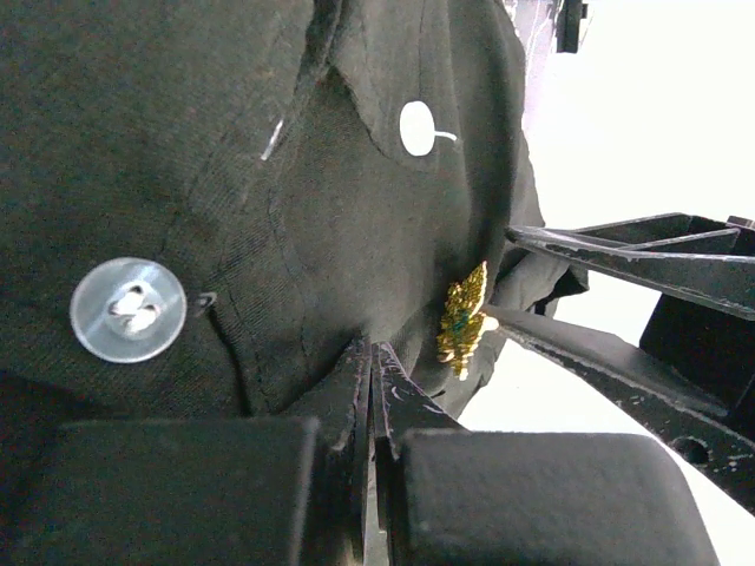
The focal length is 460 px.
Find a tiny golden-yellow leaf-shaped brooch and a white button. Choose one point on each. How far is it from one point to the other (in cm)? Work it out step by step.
Tiny golden-yellow leaf-shaped brooch: pixel (465, 324), depth ≈ 18.3 cm
White button: pixel (130, 309), depth ≈ 5.1 cm
Difference across the image ≈ 6.3 cm
Depth difference = 18.3 - 5.1 = 13.2 cm
Distance = √(difference across the image² + depth difference²) = √(6.3² + 13.2²) = 14.6 cm
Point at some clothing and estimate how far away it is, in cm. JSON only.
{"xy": [326, 235], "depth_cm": 11.1}
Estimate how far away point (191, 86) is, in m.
0.047
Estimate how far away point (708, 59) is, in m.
0.445
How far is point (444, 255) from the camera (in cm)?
17.5
